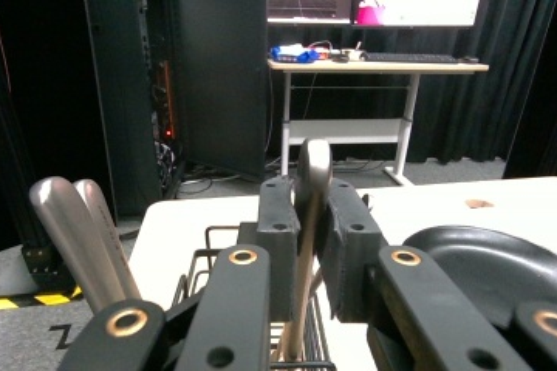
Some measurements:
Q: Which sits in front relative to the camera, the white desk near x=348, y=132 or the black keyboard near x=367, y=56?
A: The black keyboard.
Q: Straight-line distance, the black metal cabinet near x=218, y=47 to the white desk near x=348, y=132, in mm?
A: 875 mm.
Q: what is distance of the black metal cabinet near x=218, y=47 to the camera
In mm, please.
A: 1617 mm.
